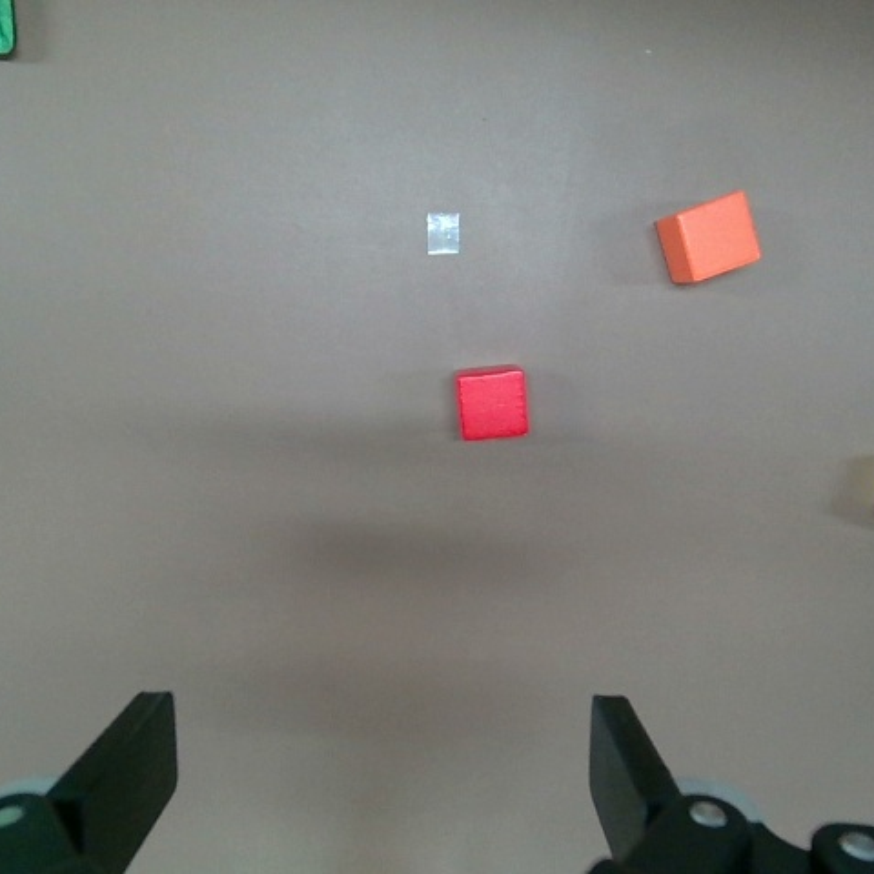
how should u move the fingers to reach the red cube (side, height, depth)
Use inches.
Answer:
right: 2.2 in; up: 2.4 in; forward: 14.3 in
